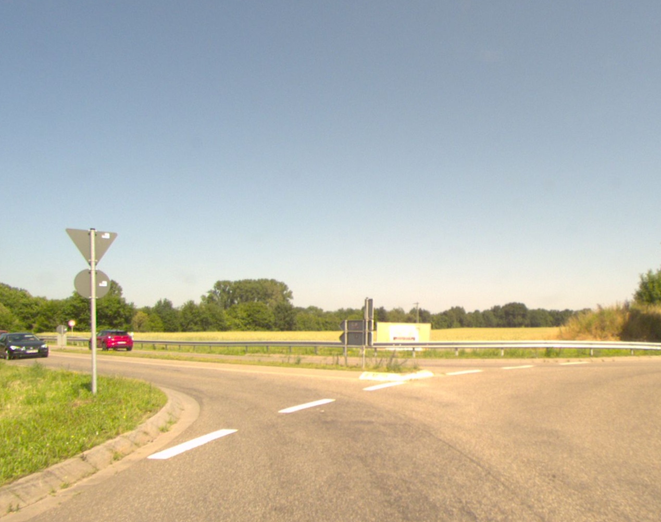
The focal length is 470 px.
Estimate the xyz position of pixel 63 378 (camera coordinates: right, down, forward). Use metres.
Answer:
(-7.79, 3.69, 15.90)

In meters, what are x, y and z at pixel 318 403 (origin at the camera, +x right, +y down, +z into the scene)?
(-0.19, 3.11, 10.21)

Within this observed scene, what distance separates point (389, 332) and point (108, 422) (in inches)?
915

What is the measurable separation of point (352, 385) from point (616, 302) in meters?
26.3

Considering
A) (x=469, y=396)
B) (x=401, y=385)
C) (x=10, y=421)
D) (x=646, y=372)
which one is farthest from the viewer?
(x=646, y=372)

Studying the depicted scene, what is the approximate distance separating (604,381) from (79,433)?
38.9ft

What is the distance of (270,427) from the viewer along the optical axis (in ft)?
26.4

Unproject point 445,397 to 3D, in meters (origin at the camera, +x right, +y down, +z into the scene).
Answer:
(2.58, 3.04, 9.98)

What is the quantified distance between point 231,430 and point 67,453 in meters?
2.44

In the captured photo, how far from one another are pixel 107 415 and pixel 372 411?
15.2 ft

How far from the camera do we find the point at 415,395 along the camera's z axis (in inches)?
413

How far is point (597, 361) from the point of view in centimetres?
1787

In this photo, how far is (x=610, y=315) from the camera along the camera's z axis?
29.5m

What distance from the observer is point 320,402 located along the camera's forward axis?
34.0 feet

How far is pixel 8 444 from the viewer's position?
7009mm

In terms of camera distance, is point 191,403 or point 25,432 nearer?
point 25,432

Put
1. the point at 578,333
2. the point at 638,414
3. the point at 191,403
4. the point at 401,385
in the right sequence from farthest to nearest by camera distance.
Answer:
the point at 578,333 → the point at 401,385 → the point at 191,403 → the point at 638,414

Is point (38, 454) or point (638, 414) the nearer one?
point (38, 454)

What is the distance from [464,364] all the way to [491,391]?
8833 millimetres

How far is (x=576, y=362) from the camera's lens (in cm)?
1790

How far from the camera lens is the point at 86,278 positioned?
1027 cm

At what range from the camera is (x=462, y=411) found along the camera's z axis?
26.9 ft
